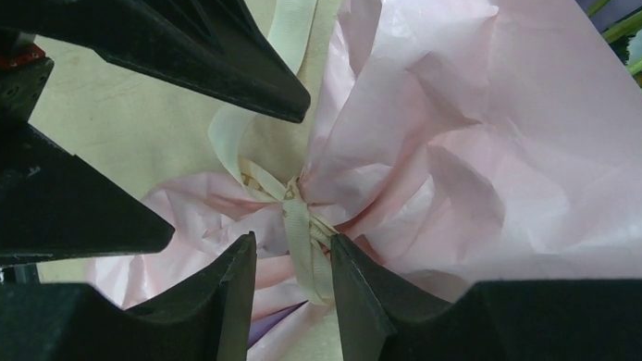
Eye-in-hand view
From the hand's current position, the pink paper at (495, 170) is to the right.
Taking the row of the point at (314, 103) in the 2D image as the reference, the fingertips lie below it.
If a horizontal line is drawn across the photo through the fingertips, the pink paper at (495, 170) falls above it.
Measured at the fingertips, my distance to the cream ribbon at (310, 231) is 0.7 cm.
